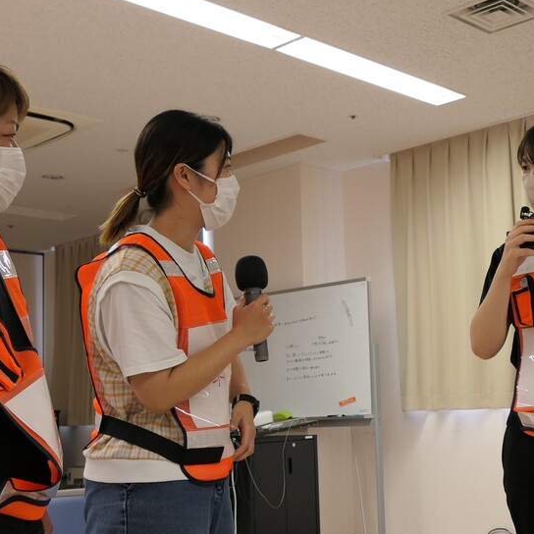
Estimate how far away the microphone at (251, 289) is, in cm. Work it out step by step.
Edges: (254, 255), (255, 361)
True size parallel to the image plane ≈ 21.5 cm
Size in pixels = sqrt((255 - 254)^2 + (361 - 255)^2) = 106 px
Focal length ≈ 820 px
Distance = focal length * true size / size in pixels = 820 * 21.5 / 106 = 166.3 cm
